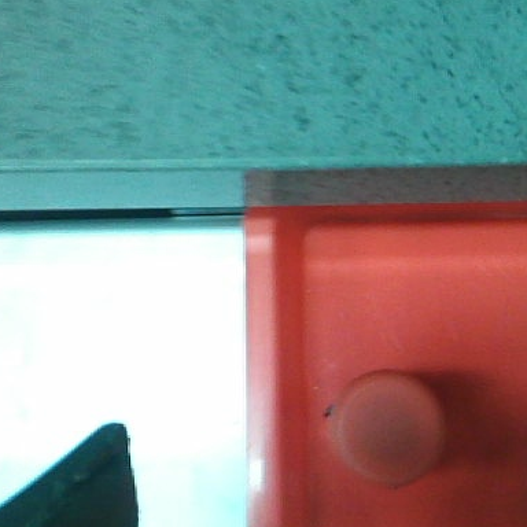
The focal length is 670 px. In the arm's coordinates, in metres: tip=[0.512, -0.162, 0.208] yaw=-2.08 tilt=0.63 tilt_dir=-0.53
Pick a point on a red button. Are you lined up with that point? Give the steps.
Red button: pixel (390, 427)
Where the gripper would land if lowered vertically: (337, 470)
Gap right in the image ≈ 0.016 m
Gap up in the image ≈ 0.013 m
Image right, in the arm's axes = (cos(yaw), sin(yaw)) = (cos(-2.08), sin(-2.08)) = (-0.487, -0.873)
Image up, in the arm's axes = (-sin(yaw), cos(yaw)) = (0.873, -0.487)
Move = gap right * image right + gap up * image up = 0.016 * (-0.487, -0.873) + 0.013 * (0.873, -0.487) = (0.004, -0.020) m
Target = tip + move = (0.512, -0.162) + (0.004, -0.020) = (0.516, -0.182) m
Length of the move = sqrt(0.004^2 + (-0.020)^2) = 0.02040 m
Lined up (within 0.02 m)? 0.02040 >= 0.02, so no
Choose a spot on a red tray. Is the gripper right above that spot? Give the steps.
Red tray: pixel (273, 383)
Where the gripper would land if lowered vertically: (337, 470)
Gap right in the image ≈ -0.025 m
Gap up in the image ≈ 0.032 m
Image right, in the arm's axes = (cos(yaw), sin(yaw)) = (cos(-2.08), sin(-2.08)) = (-0.487, -0.873)
Image up, in the arm's axes = (-sin(yaw), cos(yaw)) = (0.873, -0.487)
Move = gap right * image right + gap up * image up = -0.025 * (-0.487, -0.873) + 0.032 * (0.873, -0.487) = (0.040, 0.006) m
Target = tip + move = (0.512, -0.162) + (0.040, 0.006) = (0.552, -0.156) m
Length of the move = sqrt(0.040^2 + 0.006^2) = 0.040 m
Lined up (within 0.02 m)? 0.040 >= 0.02, so no
